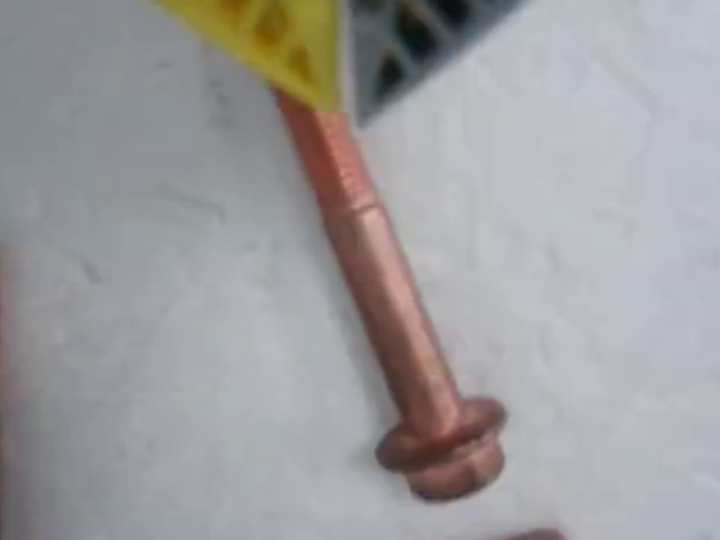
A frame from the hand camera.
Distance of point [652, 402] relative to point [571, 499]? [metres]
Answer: About 0.029 m apart.
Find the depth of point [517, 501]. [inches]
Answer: I'd estimate 6.3 in.
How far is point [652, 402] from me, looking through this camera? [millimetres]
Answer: Its depth is about 157 mm.
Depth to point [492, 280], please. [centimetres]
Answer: 15.1 cm, roughly.
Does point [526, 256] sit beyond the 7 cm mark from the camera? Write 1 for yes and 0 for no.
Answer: 1
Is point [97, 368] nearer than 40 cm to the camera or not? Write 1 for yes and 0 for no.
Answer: 1
